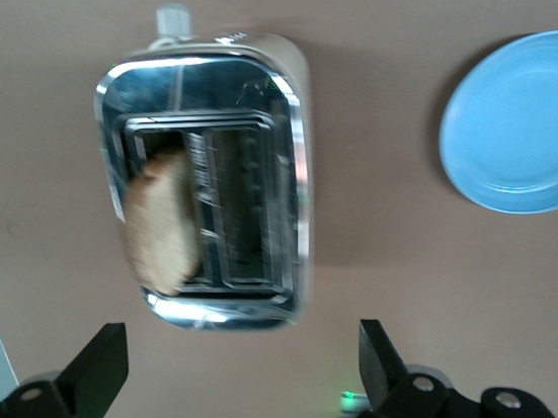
(1) If you want to line up with the plate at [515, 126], is it a left or a right move? Use a full sentence.
Solution: Aligning the TCP with the plate requires a shift to the right.
(2) Distance of the plate from the lens, in centimeters? Round it. Tell me briefly.
Solution: The camera depth at the plate is 42 cm.
